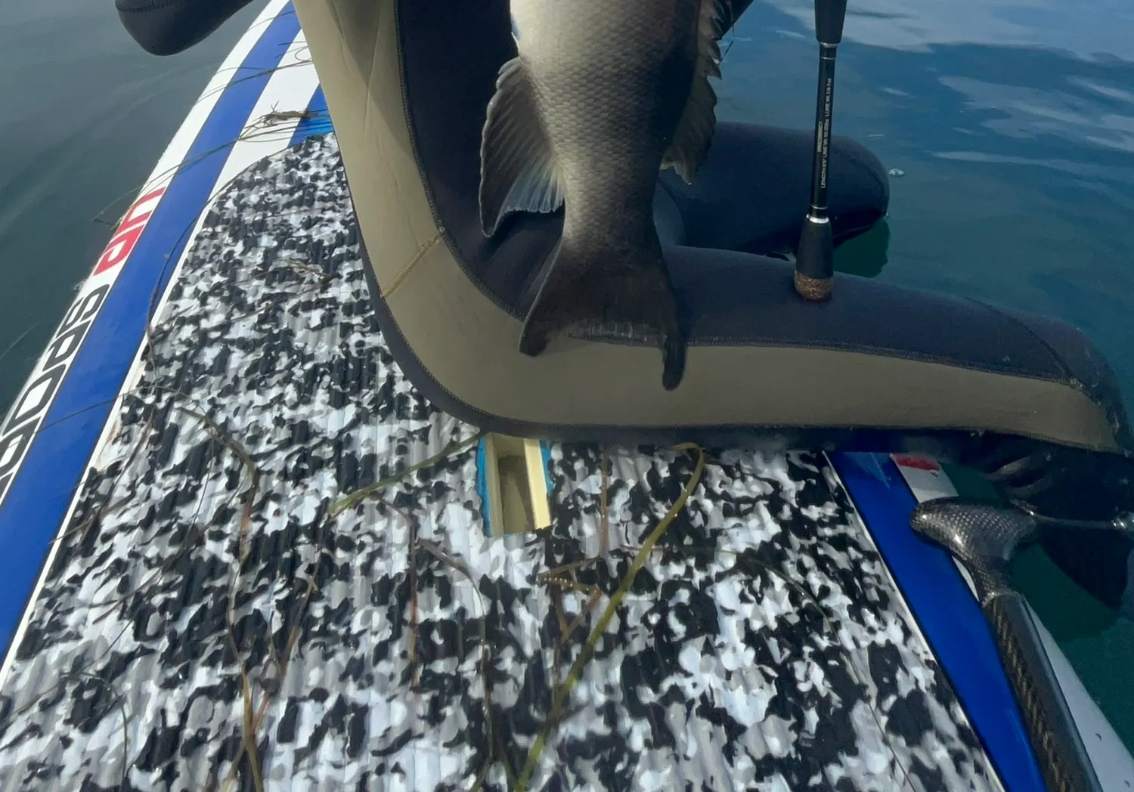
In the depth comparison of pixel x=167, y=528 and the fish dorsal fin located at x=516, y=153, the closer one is the fish dorsal fin located at x=516, y=153.
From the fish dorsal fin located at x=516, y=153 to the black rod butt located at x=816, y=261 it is 26.9 centimetres.
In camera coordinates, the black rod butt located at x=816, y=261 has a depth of 73.1 centimetres.
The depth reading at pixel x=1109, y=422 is 73.7 centimetres.
